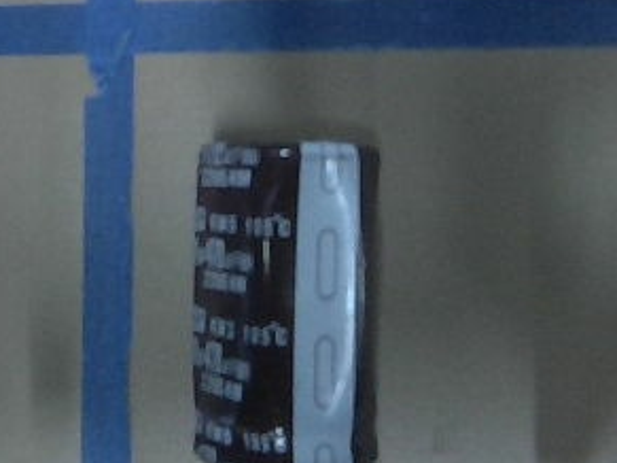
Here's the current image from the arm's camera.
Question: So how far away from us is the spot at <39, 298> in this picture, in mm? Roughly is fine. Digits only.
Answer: 185

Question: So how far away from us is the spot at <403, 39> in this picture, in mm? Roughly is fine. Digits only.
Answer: 174

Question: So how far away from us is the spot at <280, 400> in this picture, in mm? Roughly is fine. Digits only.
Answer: 150

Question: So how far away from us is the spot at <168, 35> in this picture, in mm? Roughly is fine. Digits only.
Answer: 179

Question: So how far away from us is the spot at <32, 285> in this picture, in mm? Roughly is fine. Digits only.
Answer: 185

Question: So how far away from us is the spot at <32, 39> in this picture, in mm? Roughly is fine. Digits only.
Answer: 181

